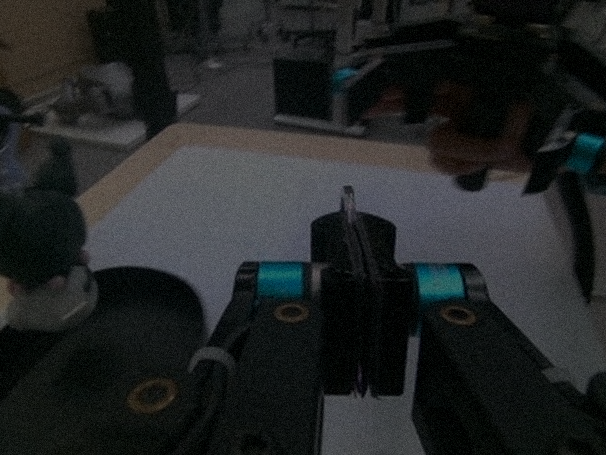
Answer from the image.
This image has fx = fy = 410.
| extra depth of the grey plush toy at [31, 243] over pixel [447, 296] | 17.5cm |
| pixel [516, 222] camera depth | 46.5cm |
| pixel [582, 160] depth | 17.5cm |
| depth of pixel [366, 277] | 8.3cm |
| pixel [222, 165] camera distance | 57.0cm |
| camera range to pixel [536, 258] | 41.6cm |
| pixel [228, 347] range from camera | 6.9cm |
